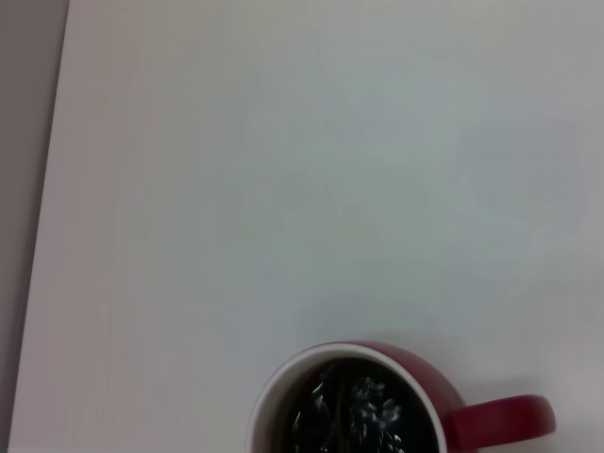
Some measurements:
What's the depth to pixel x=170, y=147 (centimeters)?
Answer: 38.5 cm
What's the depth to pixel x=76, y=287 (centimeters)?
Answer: 37.6 cm
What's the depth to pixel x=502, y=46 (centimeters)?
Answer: 32.9 cm
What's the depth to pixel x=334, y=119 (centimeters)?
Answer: 35.0 cm
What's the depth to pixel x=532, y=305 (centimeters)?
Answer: 28.3 cm
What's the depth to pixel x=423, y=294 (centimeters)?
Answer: 30.2 cm
